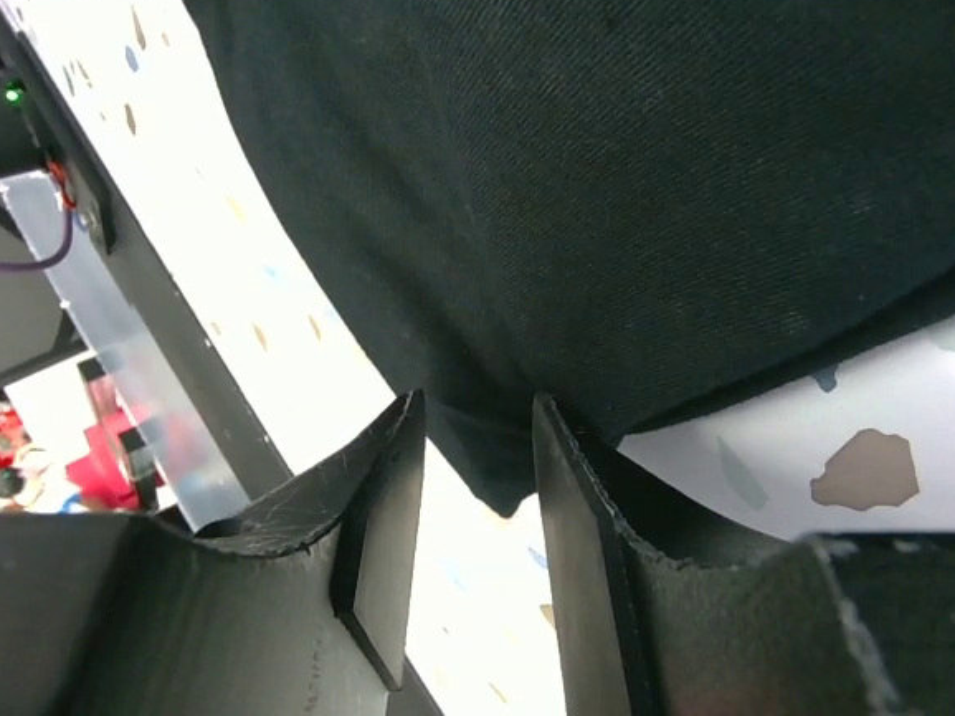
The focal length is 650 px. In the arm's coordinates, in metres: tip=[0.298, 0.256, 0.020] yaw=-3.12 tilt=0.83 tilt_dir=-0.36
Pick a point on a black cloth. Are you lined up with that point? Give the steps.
Black cloth: at (640, 171)
Where the gripper would land if lowered straight down: (491, 400)
Gap right in the picture ≈ 0.031 m
Gap up in the picture ≈ 0.064 m
Picture right, in the arm's axes = (cos(yaw), sin(yaw)) = (cos(-3.12), sin(-3.12)) = (-1.000, -0.022)
Picture up, in the arm's axes = (-sin(yaw), cos(yaw)) = (0.022, -1.000)
Move = gap right · picture right + gap up · picture up = 0.031 · (-1.000, -0.022) + 0.064 · (0.022, -1.000) = (-0.030, -0.065) m
Target = tip + move = (0.298, 0.256) + (-0.030, -0.065) = (0.268, 0.191) m
Distance to move = √((-0.030)² + (-0.065)²) = 0.072 m
Lined up (within 0.02 m)? 0.072 ≥ 0.02, so no
